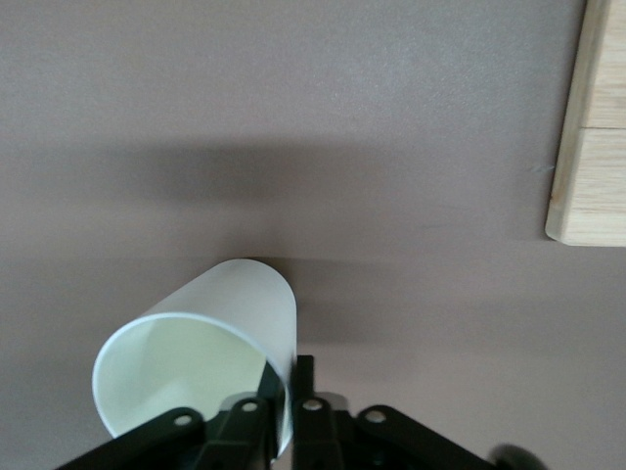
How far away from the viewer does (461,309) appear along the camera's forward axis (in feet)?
0.697

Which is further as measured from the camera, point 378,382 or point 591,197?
point 378,382

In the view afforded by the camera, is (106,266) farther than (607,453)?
No

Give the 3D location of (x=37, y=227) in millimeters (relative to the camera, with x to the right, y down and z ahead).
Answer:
(-155, -5, 209)

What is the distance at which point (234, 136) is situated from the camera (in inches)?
7.51

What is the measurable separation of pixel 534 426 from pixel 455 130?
0.620 ft

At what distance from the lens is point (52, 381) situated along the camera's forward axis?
23.9 centimetres

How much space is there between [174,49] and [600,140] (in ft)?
0.671

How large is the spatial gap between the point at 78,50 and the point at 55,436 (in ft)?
0.794

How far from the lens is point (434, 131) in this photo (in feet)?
0.610

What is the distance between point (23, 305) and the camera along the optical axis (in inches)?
8.80

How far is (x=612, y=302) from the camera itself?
0.681 feet

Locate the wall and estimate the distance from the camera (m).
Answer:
(289, 377), 0.138 m

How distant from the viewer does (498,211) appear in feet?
0.642

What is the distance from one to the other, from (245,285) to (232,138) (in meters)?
0.075

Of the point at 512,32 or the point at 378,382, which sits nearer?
the point at 512,32

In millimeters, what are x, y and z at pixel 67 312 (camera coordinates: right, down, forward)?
(-148, 46, 224)

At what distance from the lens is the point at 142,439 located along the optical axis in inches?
3.98
